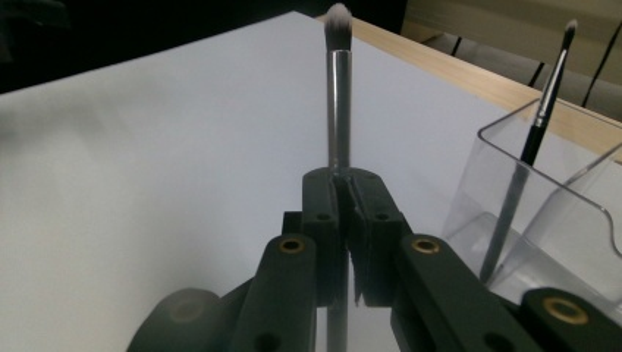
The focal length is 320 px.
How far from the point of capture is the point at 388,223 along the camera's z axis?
0.075 metres

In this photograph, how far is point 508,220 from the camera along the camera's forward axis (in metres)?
0.165

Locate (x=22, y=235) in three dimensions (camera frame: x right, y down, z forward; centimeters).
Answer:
(-23.8, 5.0, 26.1)

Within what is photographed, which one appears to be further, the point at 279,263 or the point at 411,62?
the point at 411,62

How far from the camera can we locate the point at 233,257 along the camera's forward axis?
0.234m

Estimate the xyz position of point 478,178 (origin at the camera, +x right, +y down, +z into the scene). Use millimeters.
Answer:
(91, 2, 171)

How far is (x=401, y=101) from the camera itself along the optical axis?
1.190 feet

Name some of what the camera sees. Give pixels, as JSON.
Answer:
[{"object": "clear organizer", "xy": [558, 213]}, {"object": "makeup brush", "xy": [338, 96]}]

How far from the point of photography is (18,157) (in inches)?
13.22

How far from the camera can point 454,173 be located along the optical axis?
11.00 inches

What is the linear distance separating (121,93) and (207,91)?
12.0 cm

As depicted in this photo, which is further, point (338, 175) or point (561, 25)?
point (561, 25)

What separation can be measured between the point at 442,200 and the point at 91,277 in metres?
0.273

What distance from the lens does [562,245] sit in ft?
0.472

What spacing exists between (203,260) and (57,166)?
21.0 centimetres

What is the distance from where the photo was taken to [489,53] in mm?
1792

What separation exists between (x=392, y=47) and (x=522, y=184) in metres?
0.422

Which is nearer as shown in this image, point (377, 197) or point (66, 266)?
point (377, 197)
